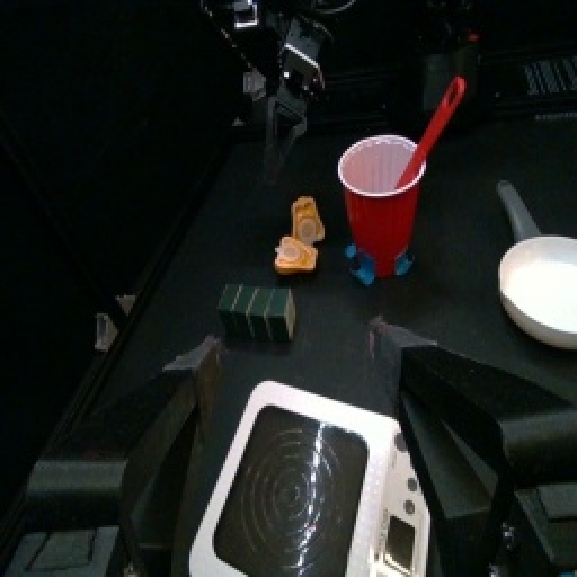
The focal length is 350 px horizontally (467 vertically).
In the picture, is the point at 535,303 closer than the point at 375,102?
Yes

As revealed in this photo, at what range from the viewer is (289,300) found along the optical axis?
408mm

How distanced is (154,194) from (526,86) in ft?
2.128

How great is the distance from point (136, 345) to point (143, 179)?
7.36 inches

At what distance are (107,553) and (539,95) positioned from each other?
2.454 feet

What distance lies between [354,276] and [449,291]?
0.114 metres

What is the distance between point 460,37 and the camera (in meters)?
0.559

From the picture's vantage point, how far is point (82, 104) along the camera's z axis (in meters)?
0.429

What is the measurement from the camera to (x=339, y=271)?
47.1cm

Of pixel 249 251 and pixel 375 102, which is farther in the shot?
pixel 375 102

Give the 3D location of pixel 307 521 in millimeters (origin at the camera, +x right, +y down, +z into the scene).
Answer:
(15, 147, 299)

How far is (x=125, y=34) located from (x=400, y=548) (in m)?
0.566

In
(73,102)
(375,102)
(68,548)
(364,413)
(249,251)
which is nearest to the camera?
(68,548)

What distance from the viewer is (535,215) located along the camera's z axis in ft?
1.488

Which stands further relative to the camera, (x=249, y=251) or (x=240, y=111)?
(x=240, y=111)

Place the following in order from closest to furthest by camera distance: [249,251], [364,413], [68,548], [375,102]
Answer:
[68,548] < [364,413] < [249,251] < [375,102]

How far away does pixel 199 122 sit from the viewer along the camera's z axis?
64.8 centimetres

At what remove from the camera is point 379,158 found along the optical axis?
1.472 ft

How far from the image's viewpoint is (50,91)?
394 mm

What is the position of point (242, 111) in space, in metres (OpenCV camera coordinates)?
(-0.105, -0.298, 0.779)

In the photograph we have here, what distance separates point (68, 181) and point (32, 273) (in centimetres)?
9.3

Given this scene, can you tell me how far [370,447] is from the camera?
31.7 cm

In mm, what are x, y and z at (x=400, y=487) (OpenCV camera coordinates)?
(92, 124, 294)
